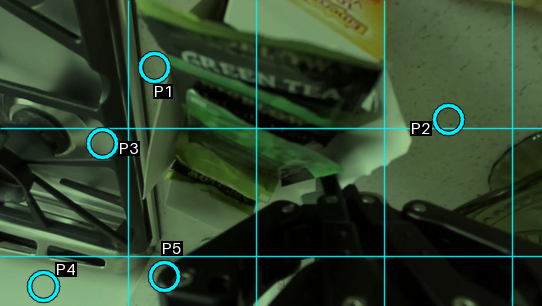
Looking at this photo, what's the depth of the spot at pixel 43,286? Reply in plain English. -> About 47.5 cm from the camera.
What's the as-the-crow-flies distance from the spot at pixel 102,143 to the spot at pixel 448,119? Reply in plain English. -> My estimate is 39.5 cm.
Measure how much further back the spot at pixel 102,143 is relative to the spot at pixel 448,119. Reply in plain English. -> 13.6 cm.
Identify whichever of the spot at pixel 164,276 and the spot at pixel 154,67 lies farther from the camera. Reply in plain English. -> The spot at pixel 154,67 is further.
